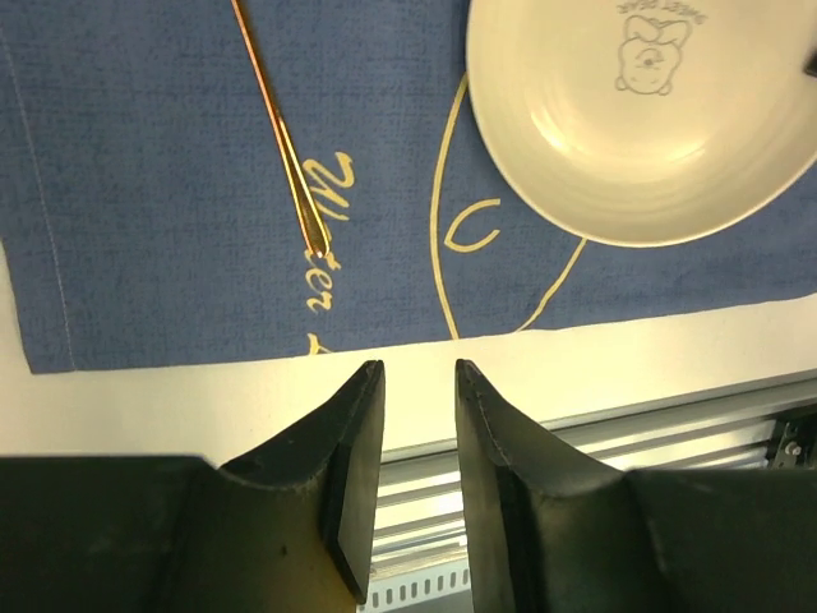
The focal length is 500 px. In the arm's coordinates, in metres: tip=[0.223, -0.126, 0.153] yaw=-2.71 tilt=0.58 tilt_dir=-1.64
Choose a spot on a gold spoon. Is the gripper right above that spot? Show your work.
Gold spoon: pixel (315, 235)
Where the gripper would land: (345, 255)
Gap right in the picture ≈ -0.015 m
Gap up in the picture ≈ 0.012 m
Picture right, in the arm's axes = (cos(yaw), sin(yaw)) = (cos(-2.71), sin(-2.71)) = (-0.908, -0.418)
Picture up, in the arm's axes = (-sin(yaw), cos(yaw)) = (0.418, -0.908)
Move = gap right · picture right + gap up · picture up = -0.015 · (-0.908, -0.418) + 0.012 · (0.418, -0.908) = (0.019, -0.005) m
New position = tip + move = (0.223, -0.126) + (0.019, -0.005) = (0.242, -0.131) m
Length of the move = √(0.019² + (-0.005)²) = 0.01965 m
Lined up (within 0.02 m)? 0.01965 < 0.02, so yes
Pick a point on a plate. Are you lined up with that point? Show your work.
Plate: pixel (645, 121)
Where the gripper would land: (345, 255)
Gap right in the picture ≈ 0.169 m
Gap up in the picture ≈ 0.068 m
Picture right, in the arm's axes = (cos(yaw), sin(yaw)) = (cos(-2.71), sin(-2.71)) = (-0.908, -0.418)
Picture up, in the arm's axes = (-sin(yaw), cos(yaw)) = (0.418, -0.908)
Move = gap right · picture right + gap up · picture up = 0.169 · (-0.908, -0.418) + 0.068 · (0.418, -0.908) = (-0.125, -0.132) m
New position = tip + move = (0.223, -0.126) + (-0.125, -0.132) = (0.098, -0.258) m
Length of the move = √((-0.125)² + (-0.132)²) = 0.182 m
Lined up (within 0.02 m)? 0.182 ≥ 0.02, so no
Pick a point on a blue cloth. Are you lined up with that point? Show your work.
Blue cloth: pixel (151, 236)
Where the gripper would land: (345, 255)
Gap right in the picture ≈ -0.094 m
Gap up in the picture ≈ 0.018 m
Picture right, in the arm's axes = (cos(yaw), sin(yaw)) = (cos(-2.71), sin(-2.71)) = (-0.908, -0.418)
Picture up, in the arm's axes = (-sin(yaw), cos(yaw)) = (0.418, -0.908)
Move = gap right · picture right + gap up · picture up = -0.094 · (-0.908, -0.418) + 0.018 · (0.418, -0.908) = (0.093, 0.023) m
New position = tip + move = (0.223, -0.126) + (0.093, 0.023) = (0.316, -0.103) m
Length of the move = √(0.093² + 0.023²) = 0.096 m
Lined up (within 0.02 m)? 0.096 ≥ 0.02, so no
